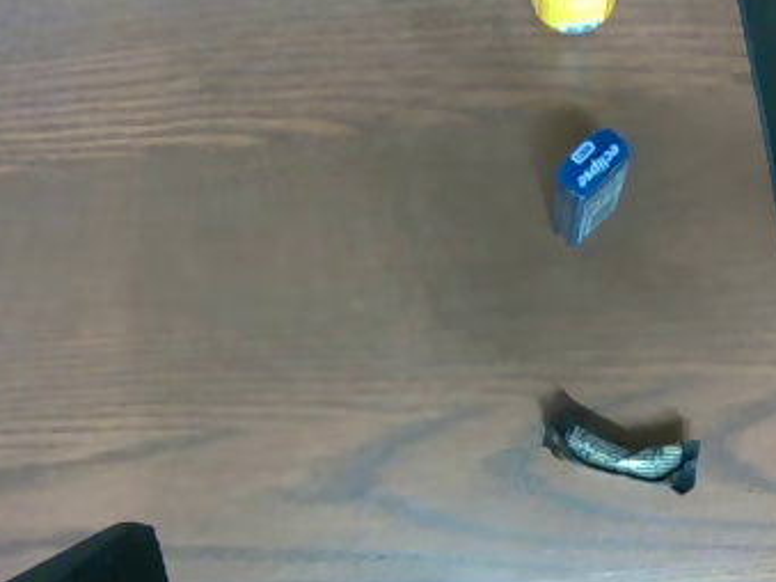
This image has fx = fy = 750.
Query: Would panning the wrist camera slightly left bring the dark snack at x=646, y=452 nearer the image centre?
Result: no
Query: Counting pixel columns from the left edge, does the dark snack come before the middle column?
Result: no
